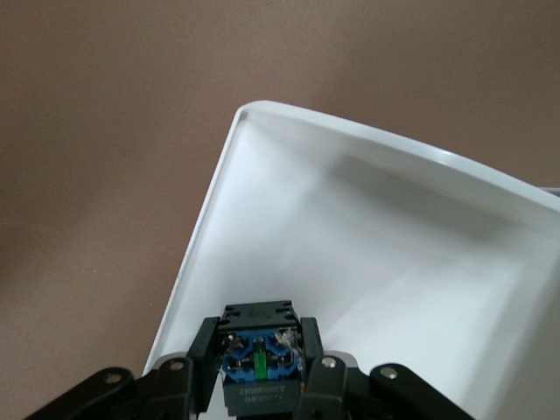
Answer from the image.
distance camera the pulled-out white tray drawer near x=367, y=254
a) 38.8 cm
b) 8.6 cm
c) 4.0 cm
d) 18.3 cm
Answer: d)
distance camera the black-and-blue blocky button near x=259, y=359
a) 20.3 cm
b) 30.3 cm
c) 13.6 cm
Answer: c)
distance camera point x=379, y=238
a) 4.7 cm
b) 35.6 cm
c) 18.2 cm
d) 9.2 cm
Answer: c)
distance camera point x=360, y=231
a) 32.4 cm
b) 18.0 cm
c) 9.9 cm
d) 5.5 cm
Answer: b)
